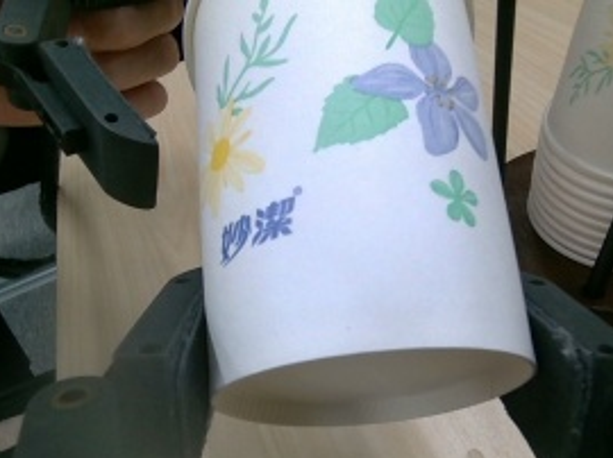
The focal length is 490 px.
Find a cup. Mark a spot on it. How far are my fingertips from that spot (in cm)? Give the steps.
Where the fingertips would meet: pixel (348, 309), depth ≈ 11.2 cm
Cup: pixel (366, 302), depth ≈ 5.8 cm
Ahead = object depth - fingertip depth = 5.8 - 11.2 = -5.4 cm
Right of the fingertips ≈ -0.2 cm
Down from the fingertips ≈ -0.5 cm
Distance = √(ahead² + right² + down²) = √((-5.4)² + (-0.2)² + (-0.5)²) = 5.4 cm
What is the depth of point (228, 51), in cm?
7.6
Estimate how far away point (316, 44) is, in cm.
6.8
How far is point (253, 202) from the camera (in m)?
0.07
